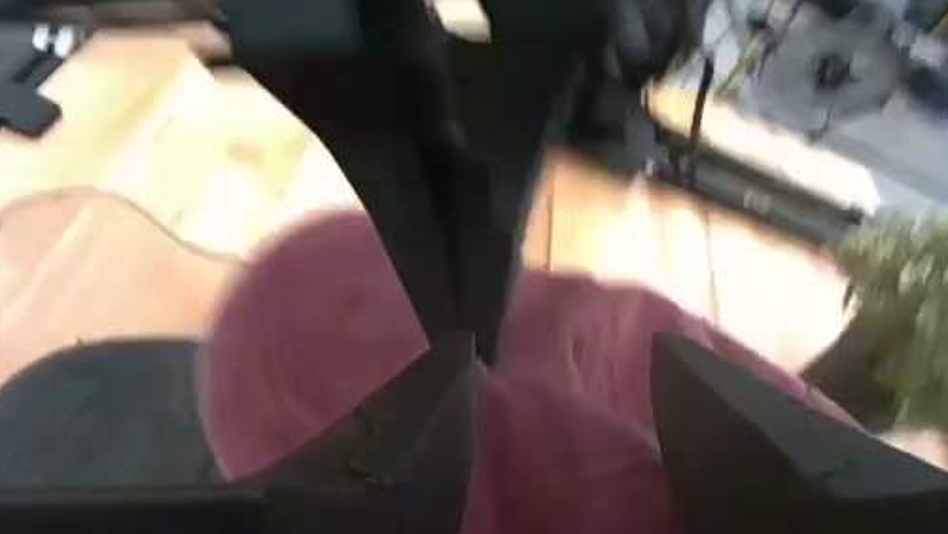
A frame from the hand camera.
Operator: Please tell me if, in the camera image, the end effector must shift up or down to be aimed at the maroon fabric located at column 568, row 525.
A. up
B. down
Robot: B.
